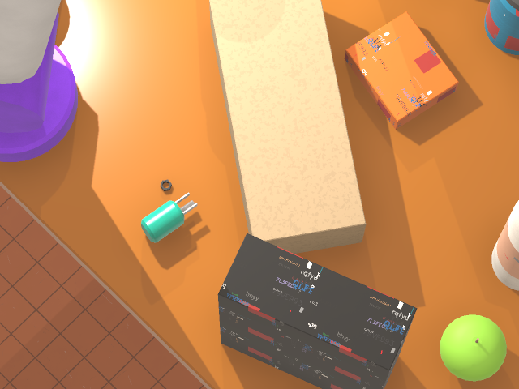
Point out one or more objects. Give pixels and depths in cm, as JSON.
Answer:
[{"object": "charger", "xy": [165, 219], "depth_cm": 179.1}]

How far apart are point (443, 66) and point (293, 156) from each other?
0.184 metres

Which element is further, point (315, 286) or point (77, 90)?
point (77, 90)

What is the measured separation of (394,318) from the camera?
62.69 inches

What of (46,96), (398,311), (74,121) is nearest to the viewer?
(398,311)

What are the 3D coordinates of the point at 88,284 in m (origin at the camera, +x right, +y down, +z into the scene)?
(-0.224, 0.118, 2.510)

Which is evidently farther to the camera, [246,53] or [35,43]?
[246,53]

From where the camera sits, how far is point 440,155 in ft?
6.054

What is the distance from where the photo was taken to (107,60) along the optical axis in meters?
1.870

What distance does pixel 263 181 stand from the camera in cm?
176.7

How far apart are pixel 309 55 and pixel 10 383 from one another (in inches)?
33.57

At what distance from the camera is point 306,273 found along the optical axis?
63.10 inches

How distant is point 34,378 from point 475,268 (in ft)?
2.767

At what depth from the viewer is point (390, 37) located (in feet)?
6.070

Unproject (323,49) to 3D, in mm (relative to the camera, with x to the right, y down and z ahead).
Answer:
(61, -137, 1803)

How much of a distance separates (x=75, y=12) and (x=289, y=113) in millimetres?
254

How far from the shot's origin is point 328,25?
188.2cm

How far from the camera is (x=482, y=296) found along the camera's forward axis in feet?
5.927
